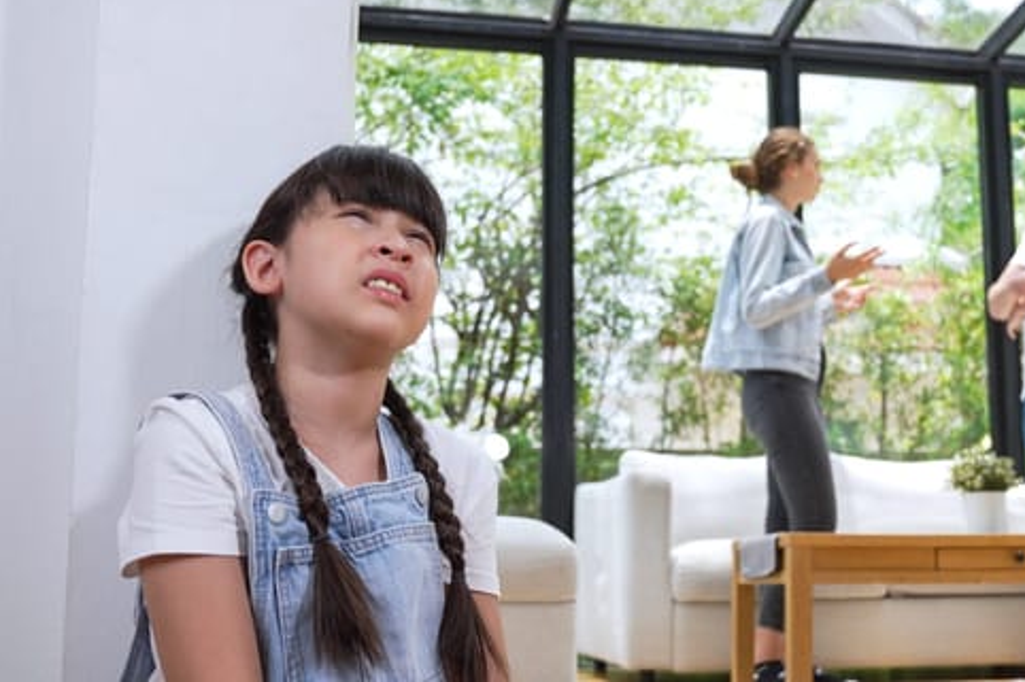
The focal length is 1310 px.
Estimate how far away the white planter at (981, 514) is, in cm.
391.4
